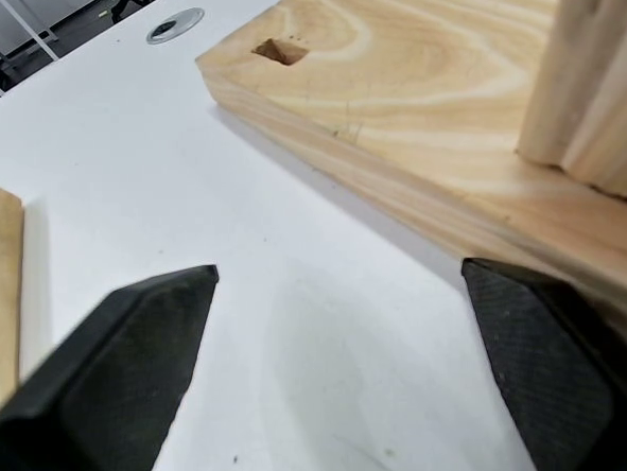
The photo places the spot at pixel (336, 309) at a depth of 111mm.
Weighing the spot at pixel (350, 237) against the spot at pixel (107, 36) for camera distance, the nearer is the spot at pixel (350, 237).
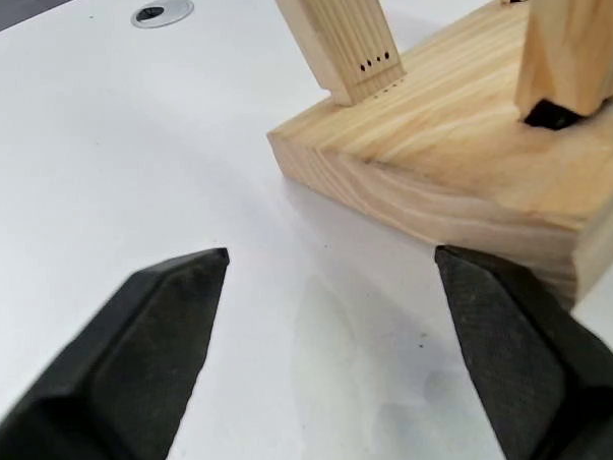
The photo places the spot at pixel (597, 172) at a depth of 74mm.
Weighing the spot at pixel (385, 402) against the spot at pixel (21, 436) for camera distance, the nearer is the spot at pixel (21, 436).
